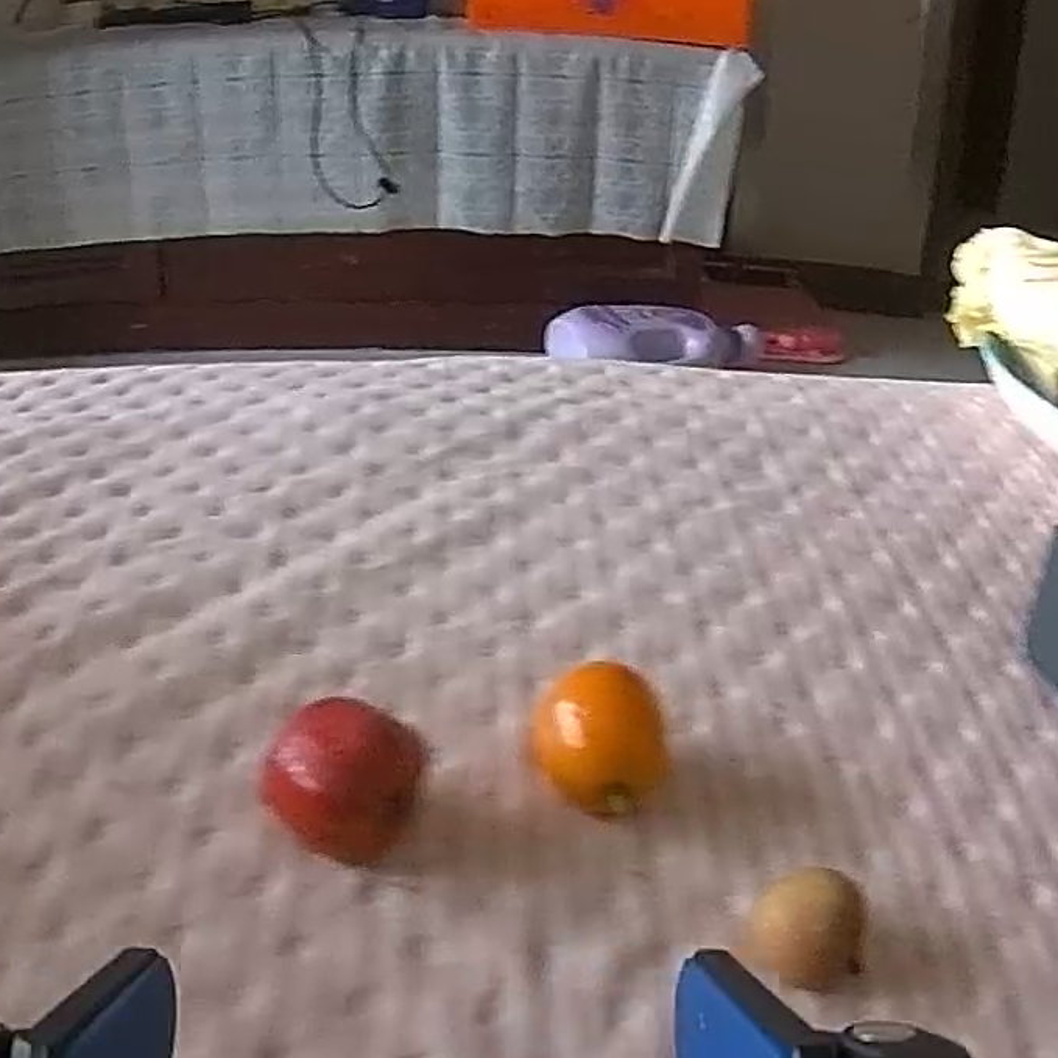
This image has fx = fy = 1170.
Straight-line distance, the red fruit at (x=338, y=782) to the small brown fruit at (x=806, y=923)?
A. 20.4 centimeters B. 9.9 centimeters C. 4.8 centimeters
B
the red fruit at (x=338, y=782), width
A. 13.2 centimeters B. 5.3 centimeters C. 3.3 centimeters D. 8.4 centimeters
C
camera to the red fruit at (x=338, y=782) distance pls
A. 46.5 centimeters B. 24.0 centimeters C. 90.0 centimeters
B
